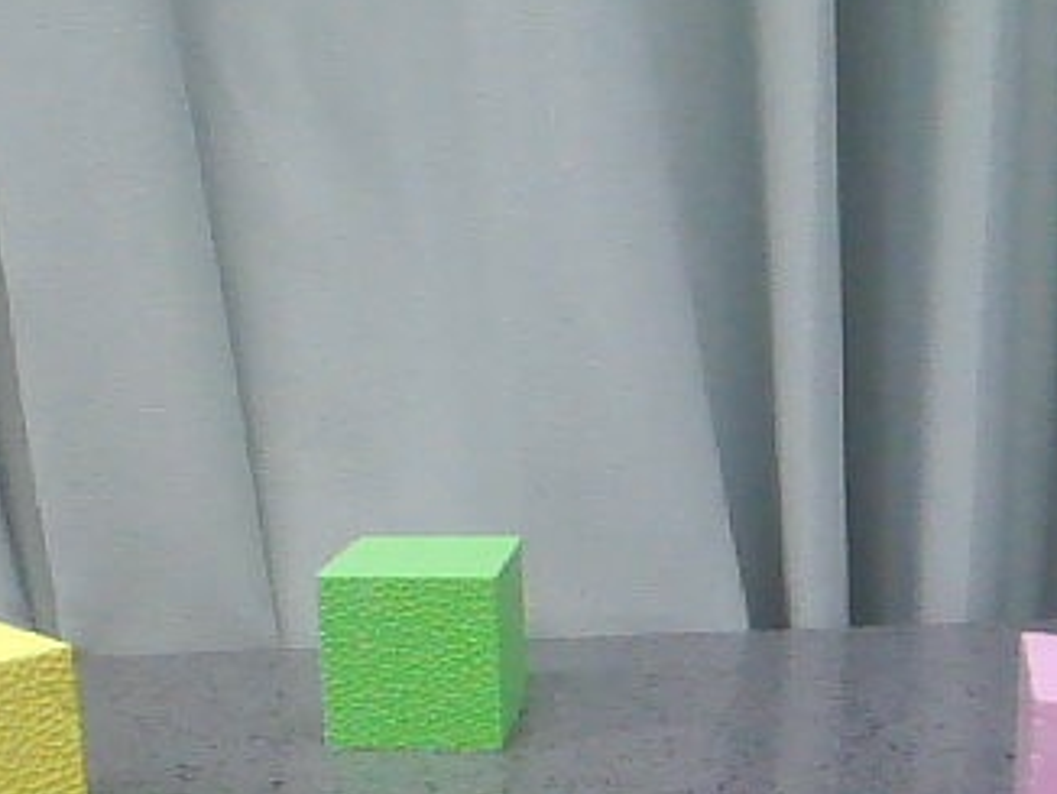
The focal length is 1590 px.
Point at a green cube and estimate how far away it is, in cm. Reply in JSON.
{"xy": [423, 630], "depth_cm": 51.6}
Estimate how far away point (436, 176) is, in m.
0.633
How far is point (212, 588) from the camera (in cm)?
65.3
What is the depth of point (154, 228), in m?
0.619
